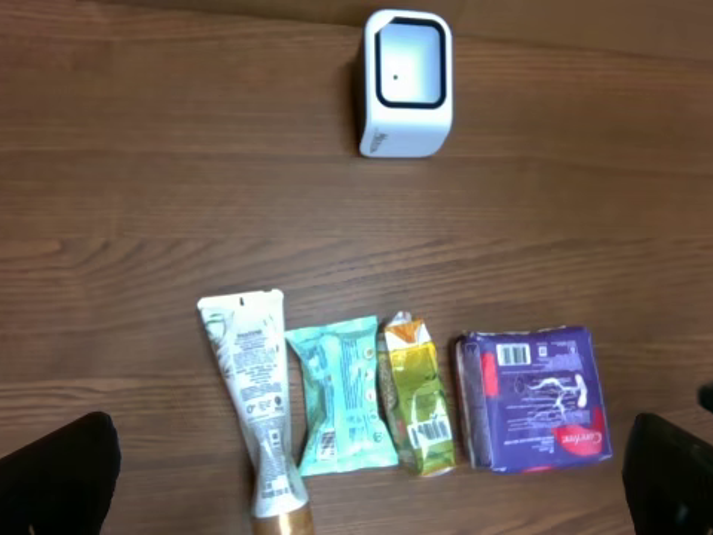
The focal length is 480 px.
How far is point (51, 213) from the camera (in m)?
0.433
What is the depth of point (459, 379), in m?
0.452
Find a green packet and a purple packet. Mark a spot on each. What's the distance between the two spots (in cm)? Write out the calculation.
Green packet: pixel (349, 445), depth ~ 42.0 cm
Purple packet: pixel (531, 391), depth ~ 43.0 cm
Difference across the image ~ 16.7 cm
Depth difference = 43.0 - 42.0 = 1.0 cm
Straight-line distance = sqrt(difference across the image**2 + depth difference**2) = sqrt(16.7**2 + 1.0**2) = 16.7 cm
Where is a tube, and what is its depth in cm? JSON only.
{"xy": [244, 317], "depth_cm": 42.6}
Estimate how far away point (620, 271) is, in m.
0.557
